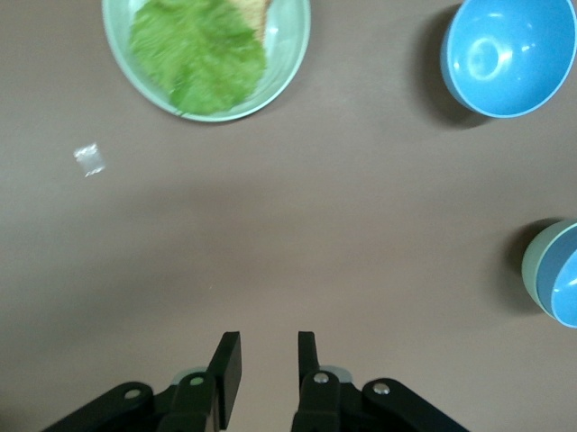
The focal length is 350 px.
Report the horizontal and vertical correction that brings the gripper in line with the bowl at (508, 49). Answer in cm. Shift it 24.7 cm to the right and 22.9 cm up.
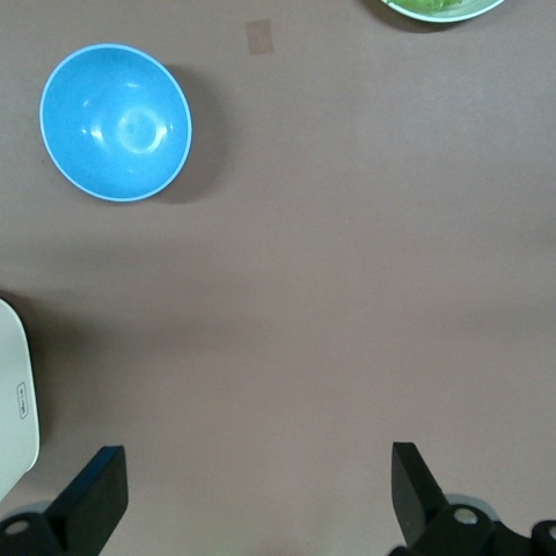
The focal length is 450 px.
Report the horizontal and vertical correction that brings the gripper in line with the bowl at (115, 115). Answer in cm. Shift it 16.2 cm to the left and 20.2 cm up.
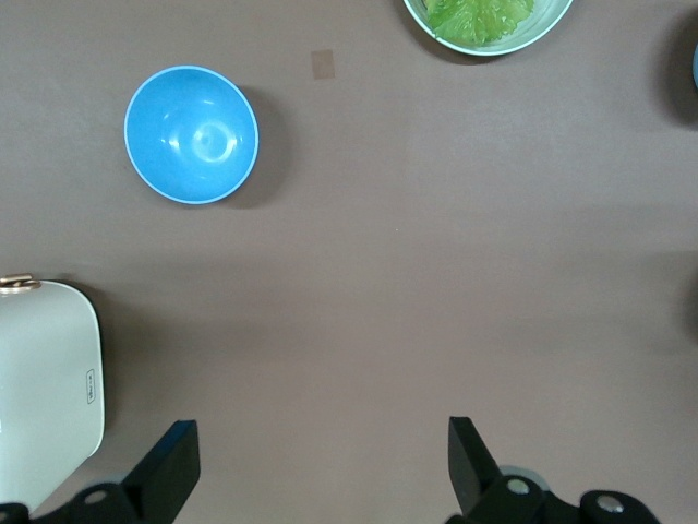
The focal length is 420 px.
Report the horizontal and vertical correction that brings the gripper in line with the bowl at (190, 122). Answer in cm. Shift it 16.8 cm to the left and 19.3 cm up.
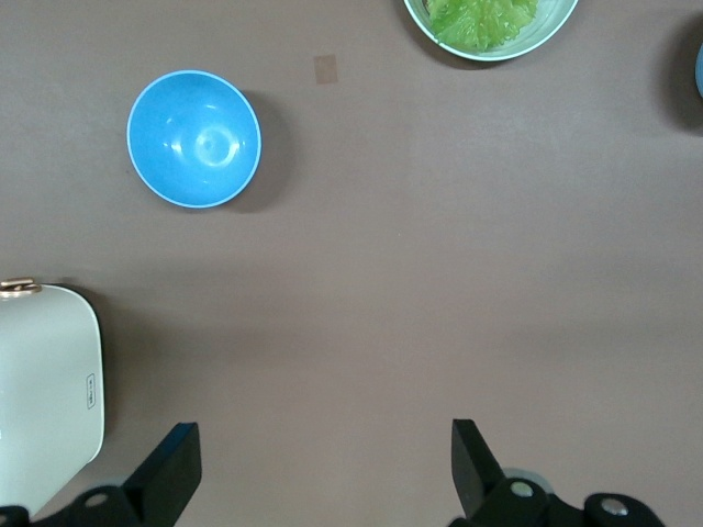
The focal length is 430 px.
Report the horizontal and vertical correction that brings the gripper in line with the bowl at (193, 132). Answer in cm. Shift it 16.7 cm to the left and 18.5 cm up.
